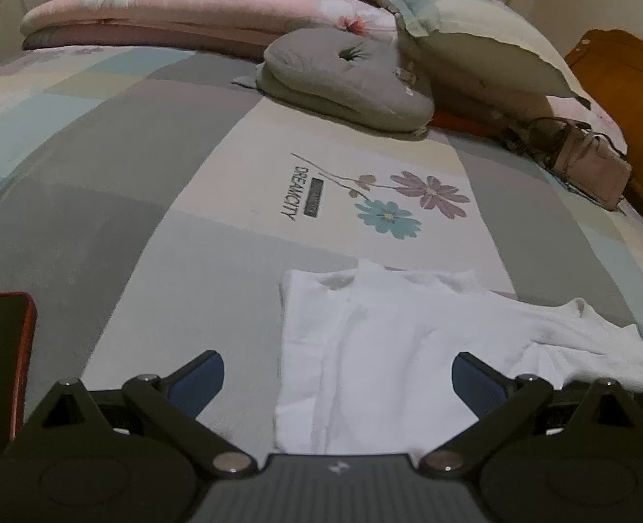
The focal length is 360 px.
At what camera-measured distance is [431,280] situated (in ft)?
1.025

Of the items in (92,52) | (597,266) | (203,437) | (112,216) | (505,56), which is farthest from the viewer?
(92,52)

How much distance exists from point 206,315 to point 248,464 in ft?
0.614

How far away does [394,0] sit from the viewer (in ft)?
2.393

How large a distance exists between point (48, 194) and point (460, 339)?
399mm

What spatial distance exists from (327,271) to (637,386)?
0.340m

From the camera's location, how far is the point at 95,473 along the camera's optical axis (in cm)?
5.0

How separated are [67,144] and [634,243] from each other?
1044mm

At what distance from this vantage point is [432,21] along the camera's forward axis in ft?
1.670

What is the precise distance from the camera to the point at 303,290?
0.833ft

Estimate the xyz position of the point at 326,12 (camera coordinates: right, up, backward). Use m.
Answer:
(0.005, 0.550, -0.665)

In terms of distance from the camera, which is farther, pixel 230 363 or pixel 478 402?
pixel 230 363

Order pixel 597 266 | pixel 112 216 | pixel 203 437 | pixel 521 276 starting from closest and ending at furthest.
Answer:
pixel 203 437
pixel 112 216
pixel 521 276
pixel 597 266

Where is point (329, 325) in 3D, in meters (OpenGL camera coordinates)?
(0.005, -0.042, -0.238)

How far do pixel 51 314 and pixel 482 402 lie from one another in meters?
0.261

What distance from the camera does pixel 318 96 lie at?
543 mm

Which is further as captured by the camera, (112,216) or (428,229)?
(428,229)

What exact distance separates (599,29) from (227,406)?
2.058 meters

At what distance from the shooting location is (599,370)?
0.834 ft

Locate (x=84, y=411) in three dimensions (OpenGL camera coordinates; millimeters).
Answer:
(-58, -36, -69)

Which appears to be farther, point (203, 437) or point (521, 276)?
point (521, 276)

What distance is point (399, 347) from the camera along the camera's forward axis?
238 mm

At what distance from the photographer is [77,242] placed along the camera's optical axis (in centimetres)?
25.1
